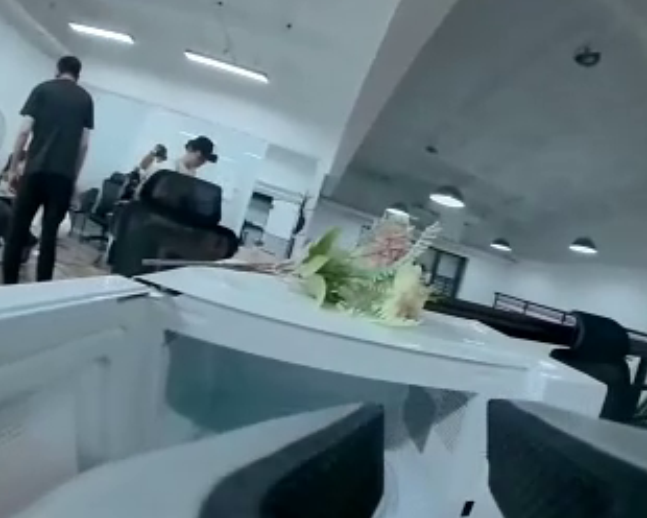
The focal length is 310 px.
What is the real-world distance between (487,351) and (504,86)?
331.6cm

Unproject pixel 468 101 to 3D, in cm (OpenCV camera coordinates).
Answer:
(150.2, -179.4, 299.0)

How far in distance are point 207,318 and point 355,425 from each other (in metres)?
0.189

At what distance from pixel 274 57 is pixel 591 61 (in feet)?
12.130

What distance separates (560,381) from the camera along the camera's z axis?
0.725ft

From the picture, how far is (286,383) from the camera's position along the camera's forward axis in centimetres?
51.7

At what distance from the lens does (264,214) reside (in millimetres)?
5187

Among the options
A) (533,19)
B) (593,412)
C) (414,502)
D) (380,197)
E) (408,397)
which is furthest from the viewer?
(380,197)

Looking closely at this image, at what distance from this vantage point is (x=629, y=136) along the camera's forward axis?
7.059ft

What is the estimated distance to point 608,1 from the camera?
1178 millimetres

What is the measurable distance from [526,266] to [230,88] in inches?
246.71

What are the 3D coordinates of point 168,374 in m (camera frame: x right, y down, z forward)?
(-0.142, 0.100, 0.281)

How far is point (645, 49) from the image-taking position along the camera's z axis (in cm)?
127.1

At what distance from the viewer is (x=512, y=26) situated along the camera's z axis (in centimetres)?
185.3

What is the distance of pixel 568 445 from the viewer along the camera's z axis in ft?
0.162

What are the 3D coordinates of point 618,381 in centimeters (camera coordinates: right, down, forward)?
(100.2, 46.9, 74.0)

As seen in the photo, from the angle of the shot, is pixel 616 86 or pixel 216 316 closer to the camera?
pixel 216 316

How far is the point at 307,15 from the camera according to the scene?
2.956m

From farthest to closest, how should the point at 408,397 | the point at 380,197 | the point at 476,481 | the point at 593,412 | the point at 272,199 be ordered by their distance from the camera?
the point at 380,197
the point at 272,199
the point at 408,397
the point at 476,481
the point at 593,412

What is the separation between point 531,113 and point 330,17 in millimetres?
2402

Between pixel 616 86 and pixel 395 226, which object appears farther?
pixel 616 86

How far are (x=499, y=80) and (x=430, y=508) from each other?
3.388m

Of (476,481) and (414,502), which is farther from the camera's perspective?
(414,502)
